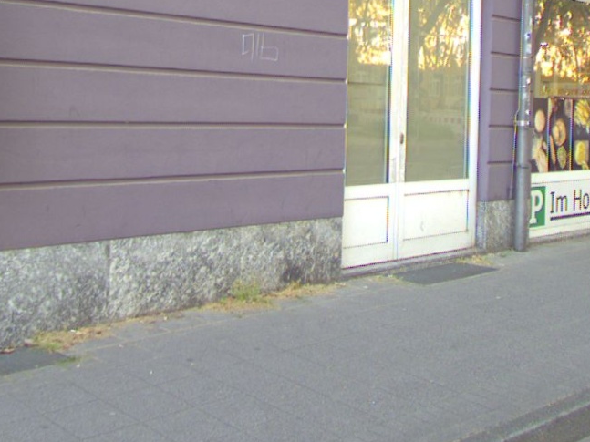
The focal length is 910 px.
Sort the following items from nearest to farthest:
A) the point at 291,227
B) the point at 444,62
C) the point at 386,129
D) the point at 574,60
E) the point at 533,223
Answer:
the point at 291,227 < the point at 386,129 < the point at 444,62 < the point at 533,223 < the point at 574,60

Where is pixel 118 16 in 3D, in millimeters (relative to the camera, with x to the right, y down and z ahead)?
(-1007, -1116, 5018)

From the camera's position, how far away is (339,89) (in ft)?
21.1

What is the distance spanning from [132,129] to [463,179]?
367 cm

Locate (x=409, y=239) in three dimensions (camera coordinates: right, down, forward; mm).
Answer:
(922, 131, 7441)

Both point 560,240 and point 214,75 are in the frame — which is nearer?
point 214,75

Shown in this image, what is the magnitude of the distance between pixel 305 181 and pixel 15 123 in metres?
2.28

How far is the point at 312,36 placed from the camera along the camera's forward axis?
6179 mm

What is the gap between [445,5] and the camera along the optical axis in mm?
7598

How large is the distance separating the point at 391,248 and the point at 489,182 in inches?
53.0

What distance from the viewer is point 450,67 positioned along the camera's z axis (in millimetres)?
7695

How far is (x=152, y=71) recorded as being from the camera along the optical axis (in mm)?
5227

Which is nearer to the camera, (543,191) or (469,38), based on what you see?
(469,38)

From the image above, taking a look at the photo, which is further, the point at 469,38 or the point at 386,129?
the point at 469,38

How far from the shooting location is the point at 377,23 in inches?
276

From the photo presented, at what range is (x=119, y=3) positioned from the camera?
197 inches

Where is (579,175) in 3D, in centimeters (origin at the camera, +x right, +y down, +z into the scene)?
(292, -47, 950)

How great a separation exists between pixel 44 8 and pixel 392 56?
3.24 m

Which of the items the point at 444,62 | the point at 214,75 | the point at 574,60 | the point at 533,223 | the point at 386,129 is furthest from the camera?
the point at 574,60

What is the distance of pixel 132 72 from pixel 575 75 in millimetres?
25180

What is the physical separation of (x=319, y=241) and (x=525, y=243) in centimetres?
267

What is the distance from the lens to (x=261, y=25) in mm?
5819

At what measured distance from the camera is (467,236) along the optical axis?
801 centimetres
